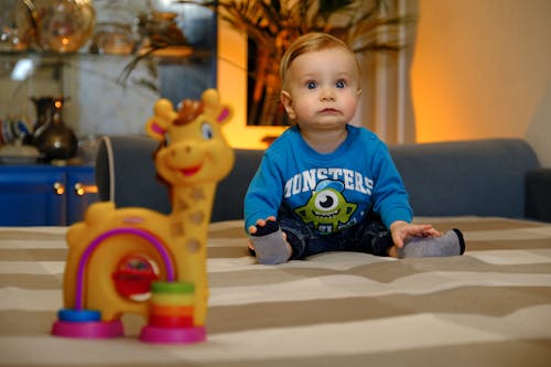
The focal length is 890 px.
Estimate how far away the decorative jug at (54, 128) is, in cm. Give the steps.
Edges: (55, 97), (55, 160)
Physical span: about 25.8 cm
Apparent span = 160 - 97 = 63 px
Depth = focal length * physical span / apparent span = 890 * 25.8 / 63 = 364.5 cm
